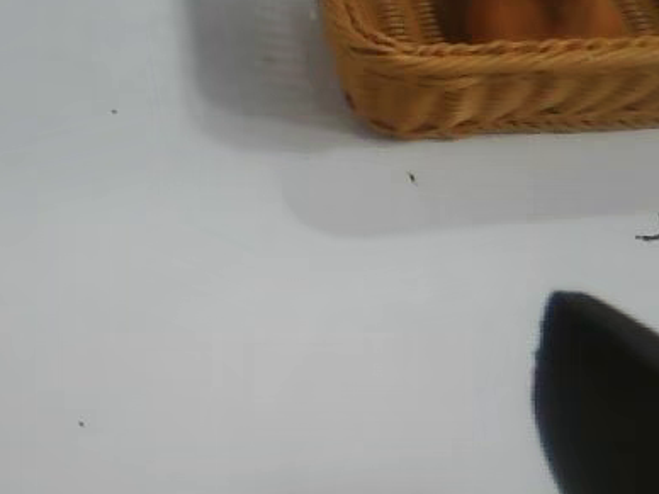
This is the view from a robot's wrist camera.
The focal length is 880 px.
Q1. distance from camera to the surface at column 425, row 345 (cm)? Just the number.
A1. 41.0

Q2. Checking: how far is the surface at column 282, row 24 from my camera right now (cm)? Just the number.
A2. 52.2

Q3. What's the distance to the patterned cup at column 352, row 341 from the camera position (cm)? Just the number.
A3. Patterned cup not found

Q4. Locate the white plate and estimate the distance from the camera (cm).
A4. Not visible

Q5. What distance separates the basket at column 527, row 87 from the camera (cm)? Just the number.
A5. 42.9

